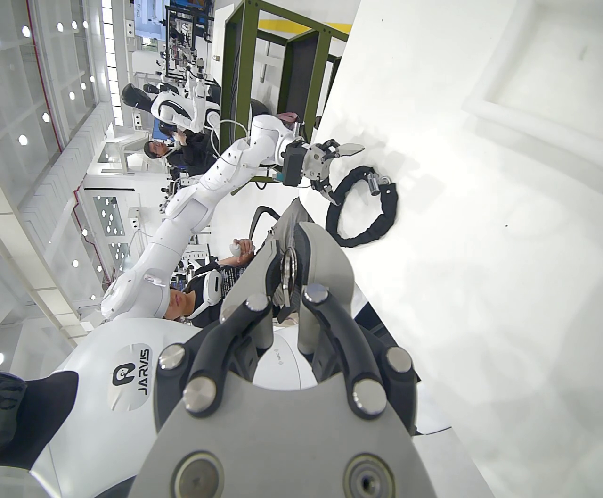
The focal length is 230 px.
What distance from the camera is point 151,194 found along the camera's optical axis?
5.882 metres

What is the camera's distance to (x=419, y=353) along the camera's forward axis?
0.422 meters

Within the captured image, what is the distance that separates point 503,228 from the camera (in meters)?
0.295

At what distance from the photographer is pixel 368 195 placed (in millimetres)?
523

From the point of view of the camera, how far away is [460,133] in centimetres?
33.6

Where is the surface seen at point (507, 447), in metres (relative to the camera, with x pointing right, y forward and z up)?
(0.316, 0.285, -0.300)

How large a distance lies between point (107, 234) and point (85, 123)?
9.094 feet

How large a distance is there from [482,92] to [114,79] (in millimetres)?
7555

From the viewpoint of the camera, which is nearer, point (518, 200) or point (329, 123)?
point (518, 200)

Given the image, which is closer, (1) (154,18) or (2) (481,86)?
(2) (481,86)

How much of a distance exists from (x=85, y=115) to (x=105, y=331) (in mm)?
7143

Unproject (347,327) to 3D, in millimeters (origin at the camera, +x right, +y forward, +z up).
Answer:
(18, 76, -29)

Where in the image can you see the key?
(287, 269)

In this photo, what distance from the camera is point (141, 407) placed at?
11.62 inches

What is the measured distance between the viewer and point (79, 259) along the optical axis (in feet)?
16.618

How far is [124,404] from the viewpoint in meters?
0.292

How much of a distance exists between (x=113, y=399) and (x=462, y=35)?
0.750m

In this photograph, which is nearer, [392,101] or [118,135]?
[392,101]
